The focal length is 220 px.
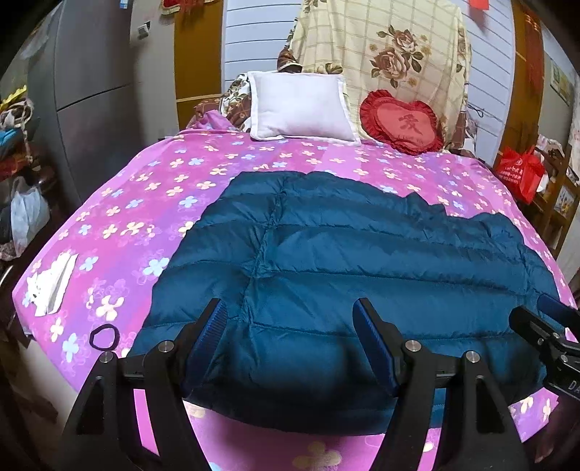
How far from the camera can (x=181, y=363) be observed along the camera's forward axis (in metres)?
0.065

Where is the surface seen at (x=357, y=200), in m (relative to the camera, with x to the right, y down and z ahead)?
(0.078, -0.049, 0.247)

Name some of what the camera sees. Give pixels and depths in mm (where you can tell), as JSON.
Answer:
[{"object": "red heart cushion", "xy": [399, 123], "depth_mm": 843}, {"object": "black hair tie", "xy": [103, 337]}, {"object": "white pillow", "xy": [301, 105], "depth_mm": 711}, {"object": "white paper", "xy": [51, 283]}]

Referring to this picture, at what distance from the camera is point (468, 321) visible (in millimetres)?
135

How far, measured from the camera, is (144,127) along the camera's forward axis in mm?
1227

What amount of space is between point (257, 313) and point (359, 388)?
0.309 feet

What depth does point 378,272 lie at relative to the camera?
17.6 centimetres

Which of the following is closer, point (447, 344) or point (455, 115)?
point (447, 344)

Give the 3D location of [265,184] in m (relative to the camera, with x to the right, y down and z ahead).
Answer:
(-0.031, -0.074, 0.276)

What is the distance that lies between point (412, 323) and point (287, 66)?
3.347 ft

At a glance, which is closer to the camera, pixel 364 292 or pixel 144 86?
pixel 364 292

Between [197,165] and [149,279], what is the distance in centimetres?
37.4

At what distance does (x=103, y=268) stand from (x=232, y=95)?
91.4 cm

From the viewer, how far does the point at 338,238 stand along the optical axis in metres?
0.199

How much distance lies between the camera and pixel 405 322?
14.3cm

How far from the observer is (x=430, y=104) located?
825mm

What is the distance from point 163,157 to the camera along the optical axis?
55.1 cm

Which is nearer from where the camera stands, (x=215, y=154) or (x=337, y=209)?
(x=337, y=209)
